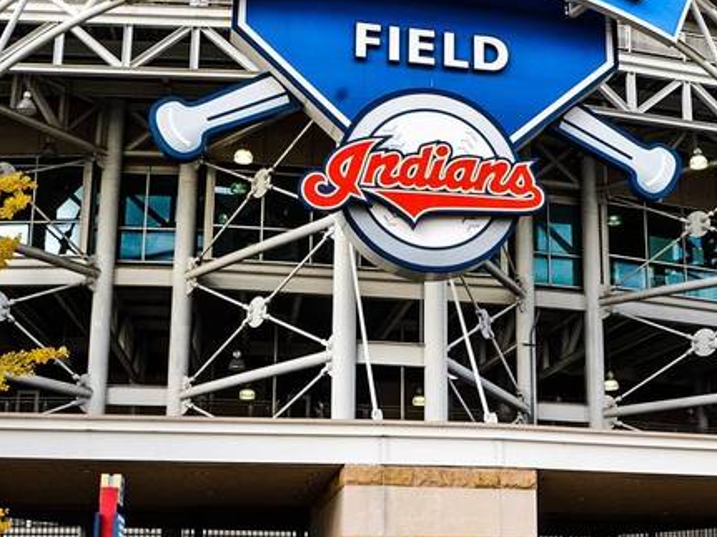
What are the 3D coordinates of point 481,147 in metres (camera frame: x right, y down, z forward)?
(2.16, -2.12, 21.36)

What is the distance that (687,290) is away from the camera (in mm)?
28385

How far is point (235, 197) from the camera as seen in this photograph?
3039cm

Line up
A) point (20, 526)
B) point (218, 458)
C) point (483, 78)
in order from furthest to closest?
point (20, 526) → point (483, 78) → point (218, 458)

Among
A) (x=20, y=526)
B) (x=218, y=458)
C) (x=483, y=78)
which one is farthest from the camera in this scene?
(x=20, y=526)

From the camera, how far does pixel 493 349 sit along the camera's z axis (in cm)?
3311

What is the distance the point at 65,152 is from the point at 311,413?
989 centimetres

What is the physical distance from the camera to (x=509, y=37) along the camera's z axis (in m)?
22.8

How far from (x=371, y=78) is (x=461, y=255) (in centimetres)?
379

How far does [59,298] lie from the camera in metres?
31.3

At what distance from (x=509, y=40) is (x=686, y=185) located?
36.2ft

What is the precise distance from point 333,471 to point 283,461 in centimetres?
108

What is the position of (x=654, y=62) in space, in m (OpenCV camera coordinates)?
(6.60, -4.59, 27.05)

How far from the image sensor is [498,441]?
1894 centimetres

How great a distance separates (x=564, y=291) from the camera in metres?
30.6

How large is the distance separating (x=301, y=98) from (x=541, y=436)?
24.4 ft

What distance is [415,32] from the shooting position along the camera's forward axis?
22.4 m

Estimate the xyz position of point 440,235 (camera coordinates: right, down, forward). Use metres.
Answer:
(1.40, -0.56, 20.79)

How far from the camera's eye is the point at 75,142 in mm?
28121

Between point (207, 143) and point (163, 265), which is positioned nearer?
point (207, 143)

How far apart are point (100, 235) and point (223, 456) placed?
1112 centimetres

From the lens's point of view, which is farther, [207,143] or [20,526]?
[20,526]

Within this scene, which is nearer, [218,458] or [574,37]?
[218,458]
